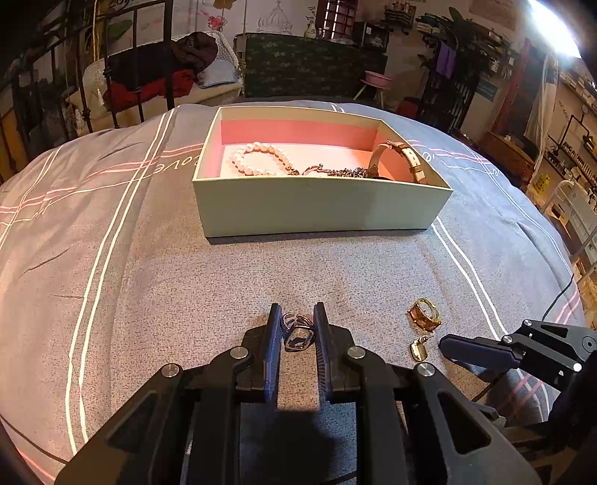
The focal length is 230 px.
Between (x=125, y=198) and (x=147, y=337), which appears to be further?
(x=125, y=198)

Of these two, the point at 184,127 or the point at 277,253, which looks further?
the point at 184,127

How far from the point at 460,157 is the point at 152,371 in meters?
0.538

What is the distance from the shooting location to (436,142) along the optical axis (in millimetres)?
359

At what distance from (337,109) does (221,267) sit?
1.257 ft

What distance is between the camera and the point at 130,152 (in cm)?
24.8

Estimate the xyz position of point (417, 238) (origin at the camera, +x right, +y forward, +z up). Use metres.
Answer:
(0.105, 0.184, 0.011)

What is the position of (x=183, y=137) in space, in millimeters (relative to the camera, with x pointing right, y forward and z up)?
(-160, 262, 158)

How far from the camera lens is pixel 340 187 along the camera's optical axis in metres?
0.140

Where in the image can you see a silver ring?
(296, 333)

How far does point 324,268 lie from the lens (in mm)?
149

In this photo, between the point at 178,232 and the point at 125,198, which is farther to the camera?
the point at 125,198

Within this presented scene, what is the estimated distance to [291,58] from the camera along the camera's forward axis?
174.9 cm

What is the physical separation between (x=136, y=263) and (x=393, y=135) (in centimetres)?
28.6

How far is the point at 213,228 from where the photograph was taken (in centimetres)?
14.9

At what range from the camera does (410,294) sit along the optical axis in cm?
14.4

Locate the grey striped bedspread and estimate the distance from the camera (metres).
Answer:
(157, 283), 0.128 metres

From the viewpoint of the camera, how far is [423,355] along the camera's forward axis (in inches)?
4.49

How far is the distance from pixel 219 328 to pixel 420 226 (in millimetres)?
184
